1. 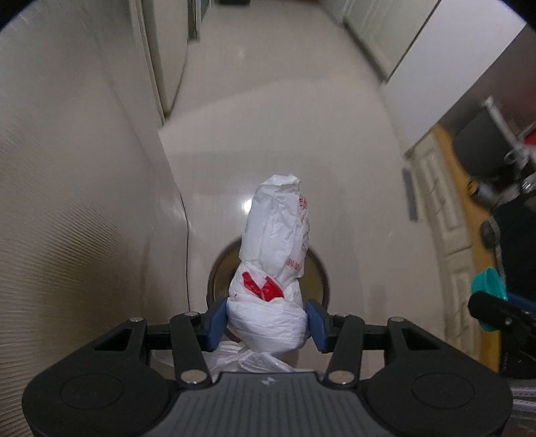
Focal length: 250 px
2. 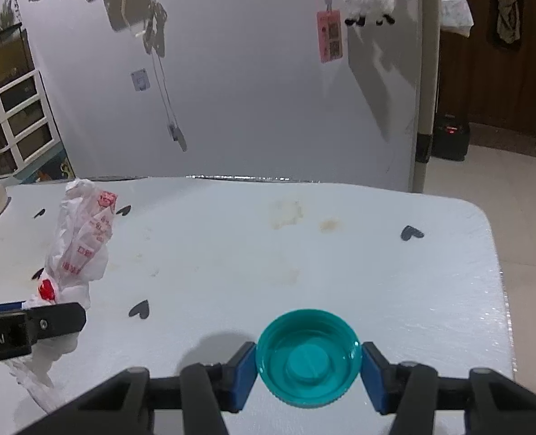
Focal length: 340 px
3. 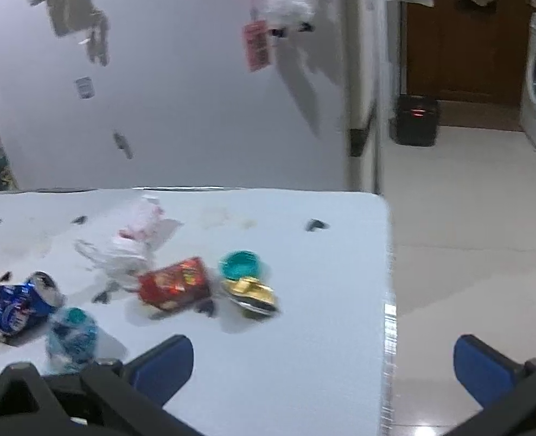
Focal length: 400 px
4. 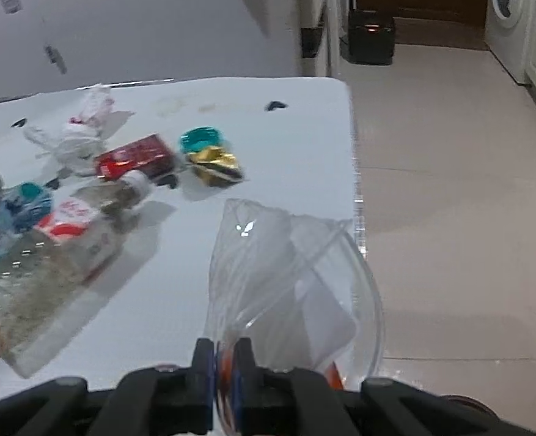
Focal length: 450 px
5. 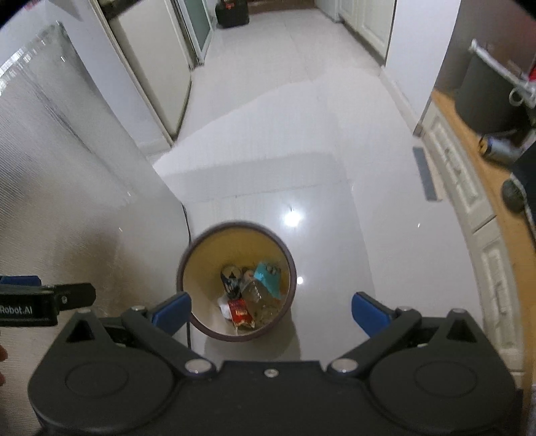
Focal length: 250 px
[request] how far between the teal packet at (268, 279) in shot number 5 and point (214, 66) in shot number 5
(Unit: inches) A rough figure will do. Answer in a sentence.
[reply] The teal packet at (268, 279) in shot number 5 and point (214, 66) in shot number 5 are 53in apart.
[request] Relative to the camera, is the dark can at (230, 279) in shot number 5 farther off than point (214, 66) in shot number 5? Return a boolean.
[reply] False
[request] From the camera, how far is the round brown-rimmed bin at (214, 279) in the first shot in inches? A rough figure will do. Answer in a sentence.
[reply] From where the picture was taken, the round brown-rimmed bin at (214, 279) in the first shot is about 20in away.
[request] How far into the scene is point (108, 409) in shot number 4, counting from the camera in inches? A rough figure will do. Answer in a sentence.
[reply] Point (108, 409) in shot number 4 is at a depth of 3in.
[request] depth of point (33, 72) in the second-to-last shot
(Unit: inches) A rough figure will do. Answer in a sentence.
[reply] Relative to the camera, point (33, 72) in the second-to-last shot sits at a depth of 40in.
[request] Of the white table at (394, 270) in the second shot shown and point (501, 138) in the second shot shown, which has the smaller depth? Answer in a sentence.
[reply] Comparing the white table at (394, 270) in the second shot shown and point (501, 138) in the second shot shown, the smaller distance from the camera belongs to the white table at (394, 270) in the second shot shown.
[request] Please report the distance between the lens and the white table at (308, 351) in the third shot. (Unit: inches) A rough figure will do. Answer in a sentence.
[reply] The white table at (308, 351) in the third shot is at a depth of 16in.
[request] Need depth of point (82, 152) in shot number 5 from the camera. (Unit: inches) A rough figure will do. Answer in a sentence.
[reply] Point (82, 152) in shot number 5 is at a depth of 13in.
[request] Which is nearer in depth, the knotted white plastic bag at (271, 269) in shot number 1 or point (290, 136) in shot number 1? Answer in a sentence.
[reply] The knotted white plastic bag at (271, 269) in shot number 1 and point (290, 136) in shot number 1 differ in depth, and the closer of them is the knotted white plastic bag at (271, 269) in shot number 1.
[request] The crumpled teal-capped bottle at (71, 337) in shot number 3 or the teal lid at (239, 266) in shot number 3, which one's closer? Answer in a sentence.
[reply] The teal lid at (239, 266) in shot number 3 and the crumpled teal-capped bottle at (71, 337) in shot number 3 differ in depth, and the closer of them is the crumpled teal-capped bottle.
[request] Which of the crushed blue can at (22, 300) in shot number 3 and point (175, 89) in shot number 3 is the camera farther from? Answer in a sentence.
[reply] Given the crushed blue can at (22, 300) in shot number 3 and point (175, 89) in shot number 3, the farther one from the lens is point (175, 89) in shot number 3.
